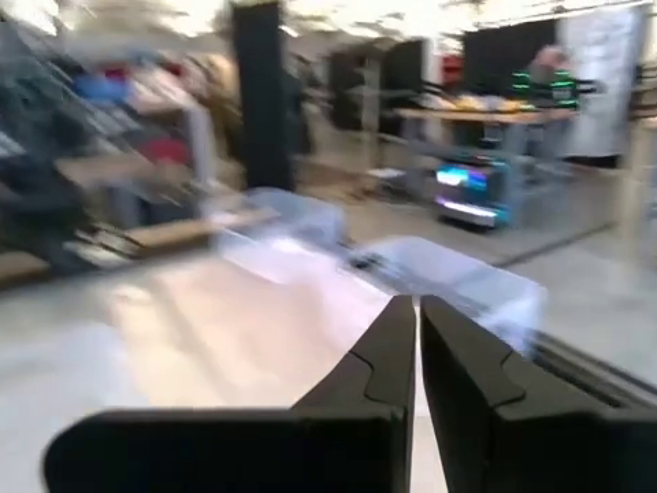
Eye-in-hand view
viewer distance to pixel (574, 214) = 131.9 in
measured depth of pixel (60, 86) = 20.0 in
pixel (62, 295) depth (from camera) = 22.5 in
pixel (494, 243) depth estimate = 113.1 in
closer to camera (pixel (33, 437) vs pixel (630, 245)) = pixel (33, 437)
pixel (353, 325) observed depth = 18.5 in
Euclidean distance pixel (574, 214) to pixel (630, 245) = 25.4 in
Euclidean pixel (62, 295)–pixel (60, 86) = 9.7 in
